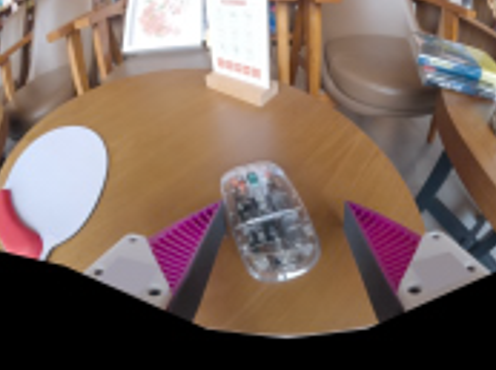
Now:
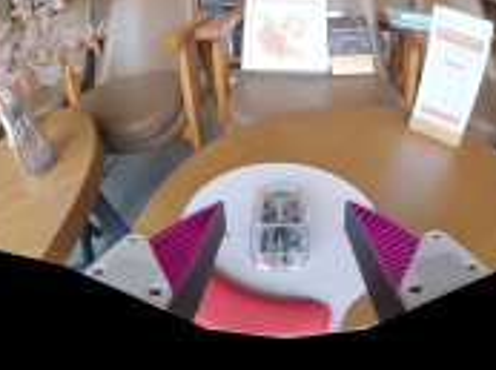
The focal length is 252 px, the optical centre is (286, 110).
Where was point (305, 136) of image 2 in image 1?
[103, 103]
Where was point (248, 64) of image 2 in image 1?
[128, 47]
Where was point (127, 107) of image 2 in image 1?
[37, 99]
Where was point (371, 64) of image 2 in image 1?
hidden
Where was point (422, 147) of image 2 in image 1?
[208, 107]
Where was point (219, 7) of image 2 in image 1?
out of view
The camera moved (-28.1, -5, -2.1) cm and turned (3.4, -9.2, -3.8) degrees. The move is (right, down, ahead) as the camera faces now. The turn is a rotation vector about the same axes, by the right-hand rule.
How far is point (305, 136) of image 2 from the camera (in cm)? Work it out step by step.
In image 1: (103, 103)
Lens distortion: too large to triangulate
Depth ≈ 40.8 cm
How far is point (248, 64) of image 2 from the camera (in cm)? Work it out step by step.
In image 1: (128, 47)
Lens distortion: too large to triangulate
Depth ≈ 85.4 cm
